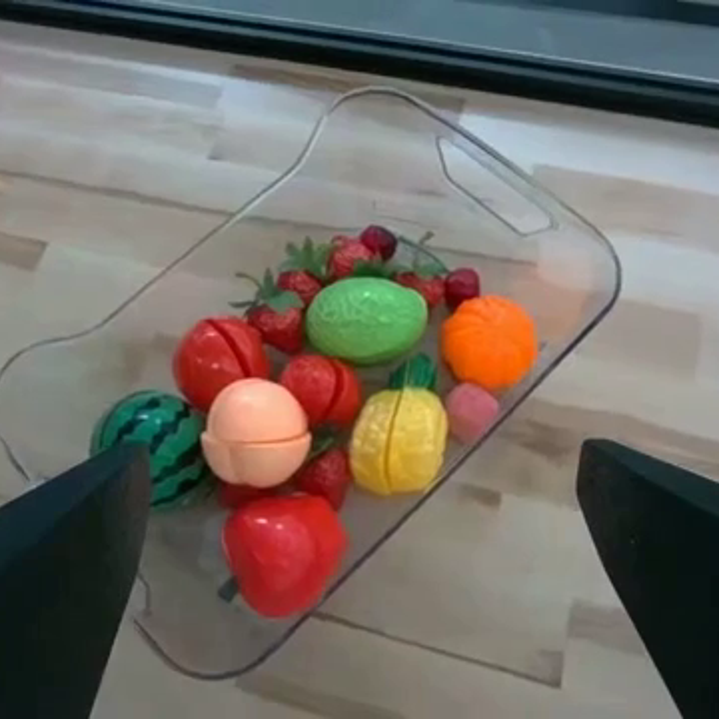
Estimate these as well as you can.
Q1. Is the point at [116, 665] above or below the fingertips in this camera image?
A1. Below

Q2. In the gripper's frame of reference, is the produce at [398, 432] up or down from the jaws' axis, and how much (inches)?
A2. Down by 4 inches

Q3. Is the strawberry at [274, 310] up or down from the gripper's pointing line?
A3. Down

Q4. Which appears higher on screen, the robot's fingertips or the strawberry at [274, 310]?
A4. The strawberry at [274, 310]

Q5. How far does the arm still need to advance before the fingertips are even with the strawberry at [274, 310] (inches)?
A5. 10 inches

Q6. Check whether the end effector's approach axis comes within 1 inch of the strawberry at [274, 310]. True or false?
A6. False

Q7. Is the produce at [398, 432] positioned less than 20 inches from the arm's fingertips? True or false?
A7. True

